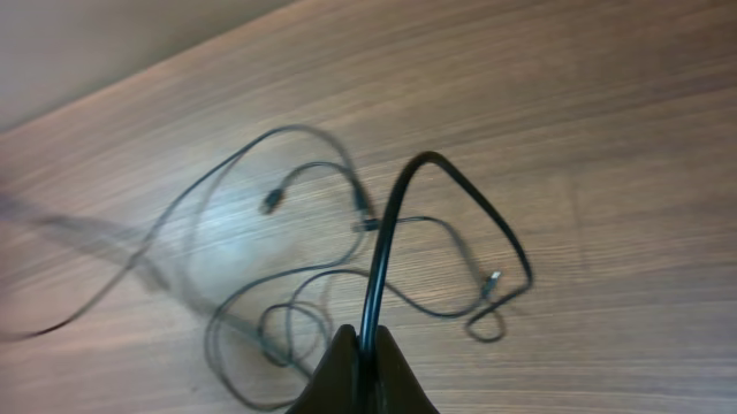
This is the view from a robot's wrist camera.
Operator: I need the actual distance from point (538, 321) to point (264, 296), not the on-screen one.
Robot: 29.1 centimetres.
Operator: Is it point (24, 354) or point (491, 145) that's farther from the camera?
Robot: Point (24, 354).
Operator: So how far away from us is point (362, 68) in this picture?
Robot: 42.4 centimetres.
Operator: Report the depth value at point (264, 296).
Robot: 43.3 centimetres.
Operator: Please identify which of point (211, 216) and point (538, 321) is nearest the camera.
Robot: Point (538, 321).
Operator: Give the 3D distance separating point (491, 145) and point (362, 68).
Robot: 17.0 centimetres.
